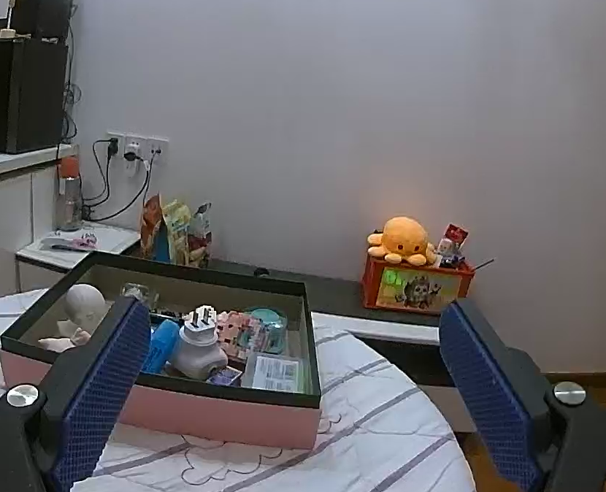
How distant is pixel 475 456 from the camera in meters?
1.27

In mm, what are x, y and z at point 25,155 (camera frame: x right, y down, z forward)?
(-861, -257, 1184)

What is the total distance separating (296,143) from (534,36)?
3.022ft

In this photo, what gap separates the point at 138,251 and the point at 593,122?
1.69 meters

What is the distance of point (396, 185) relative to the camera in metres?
1.46

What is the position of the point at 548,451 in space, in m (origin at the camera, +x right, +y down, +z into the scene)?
(0.046, 0.040, 0.070)

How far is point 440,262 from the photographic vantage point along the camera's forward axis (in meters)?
1.41

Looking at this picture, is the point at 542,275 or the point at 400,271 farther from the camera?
the point at 542,275

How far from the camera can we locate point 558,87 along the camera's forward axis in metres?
1.33

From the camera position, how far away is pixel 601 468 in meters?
0.06

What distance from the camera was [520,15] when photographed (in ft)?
4.16

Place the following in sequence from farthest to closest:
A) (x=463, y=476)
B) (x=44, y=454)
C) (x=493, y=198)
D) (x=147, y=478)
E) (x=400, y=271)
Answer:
(x=493, y=198)
(x=400, y=271)
(x=463, y=476)
(x=147, y=478)
(x=44, y=454)

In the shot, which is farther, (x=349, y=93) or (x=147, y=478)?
(x=349, y=93)

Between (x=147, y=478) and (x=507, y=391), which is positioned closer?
(x=507, y=391)

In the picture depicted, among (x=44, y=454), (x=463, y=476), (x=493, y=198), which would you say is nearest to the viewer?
(x=44, y=454)

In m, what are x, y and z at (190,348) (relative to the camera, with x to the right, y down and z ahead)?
(-0.104, 0.098, 0.405)

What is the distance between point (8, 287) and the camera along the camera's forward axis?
119.0 centimetres

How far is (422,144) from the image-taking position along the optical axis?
55.79 inches

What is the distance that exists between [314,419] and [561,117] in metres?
1.48

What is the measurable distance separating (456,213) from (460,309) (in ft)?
4.78

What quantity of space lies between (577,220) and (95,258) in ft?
5.22

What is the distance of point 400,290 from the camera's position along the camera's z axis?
4.401 feet

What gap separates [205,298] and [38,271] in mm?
951
